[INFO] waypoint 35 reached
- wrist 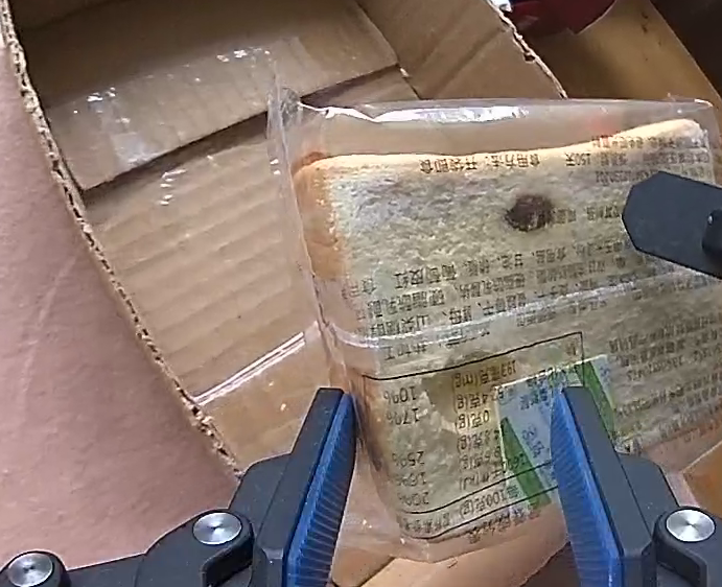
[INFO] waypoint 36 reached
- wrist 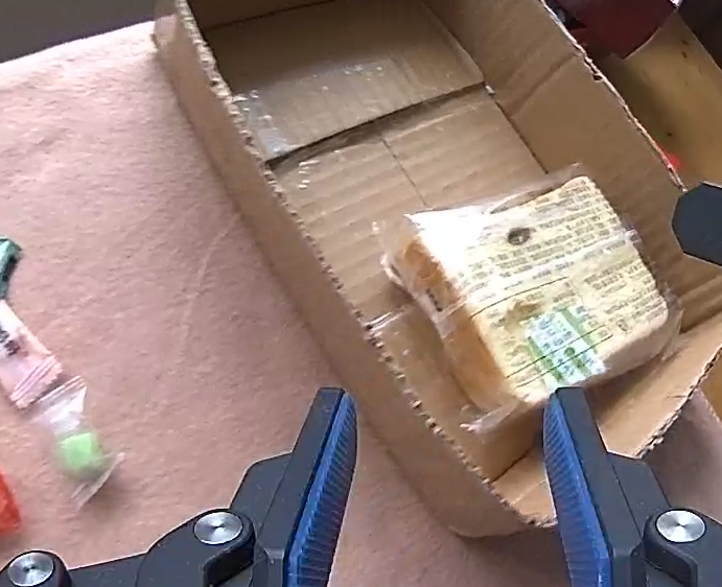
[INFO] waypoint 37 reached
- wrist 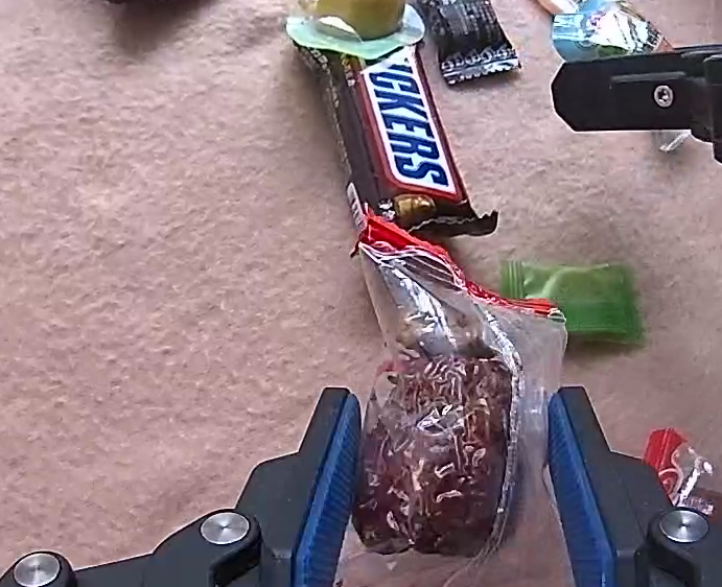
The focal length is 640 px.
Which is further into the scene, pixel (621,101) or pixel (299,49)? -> Pixel (299,49) is the more distant one.
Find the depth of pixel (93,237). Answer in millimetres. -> About 160 millimetres.
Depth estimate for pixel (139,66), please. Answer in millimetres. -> About 175 millimetres.
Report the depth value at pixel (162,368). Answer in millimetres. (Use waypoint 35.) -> Maybe 145 millimetres.
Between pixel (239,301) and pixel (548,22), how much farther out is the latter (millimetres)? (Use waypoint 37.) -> Approximately 47 millimetres.
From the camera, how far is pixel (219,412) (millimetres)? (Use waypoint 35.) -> It's 202 millimetres away.
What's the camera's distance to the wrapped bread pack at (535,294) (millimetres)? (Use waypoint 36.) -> Looks like 245 millimetres.
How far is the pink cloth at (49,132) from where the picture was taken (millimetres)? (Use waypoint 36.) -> Around 242 millimetres.
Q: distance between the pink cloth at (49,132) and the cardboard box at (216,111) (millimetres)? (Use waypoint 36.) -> About 86 millimetres apart.
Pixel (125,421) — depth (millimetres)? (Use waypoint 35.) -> Looks like 196 millimetres.
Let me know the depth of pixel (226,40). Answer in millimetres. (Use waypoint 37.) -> Around 182 millimetres.
